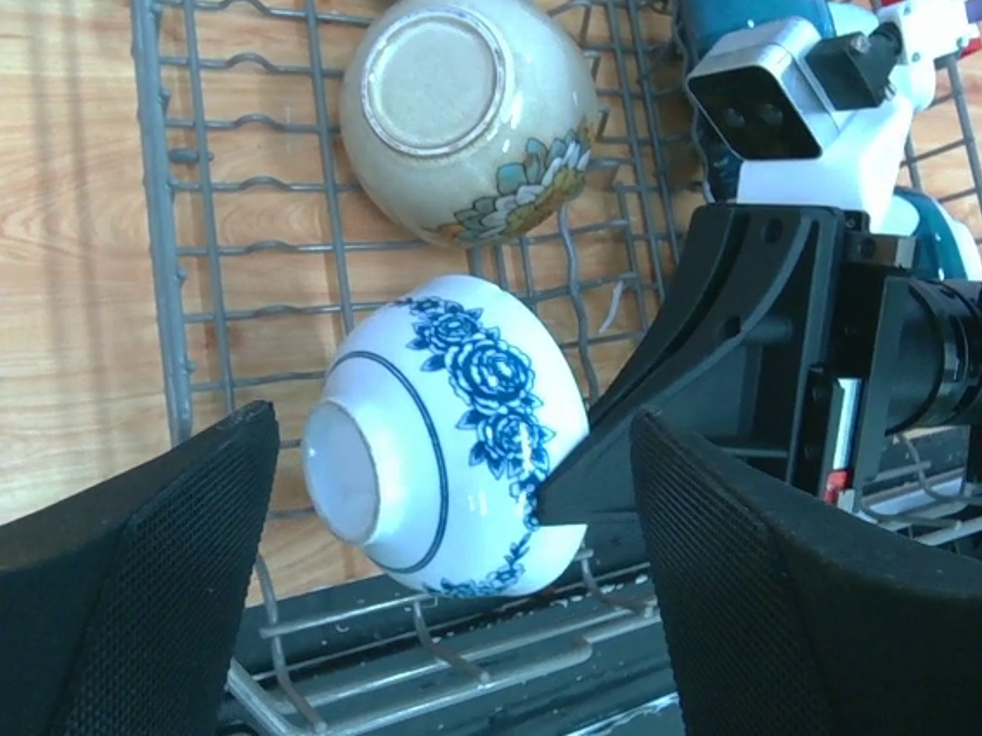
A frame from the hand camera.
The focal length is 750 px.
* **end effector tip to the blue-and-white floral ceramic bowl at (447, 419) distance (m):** 0.076
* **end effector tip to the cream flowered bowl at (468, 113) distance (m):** 0.167
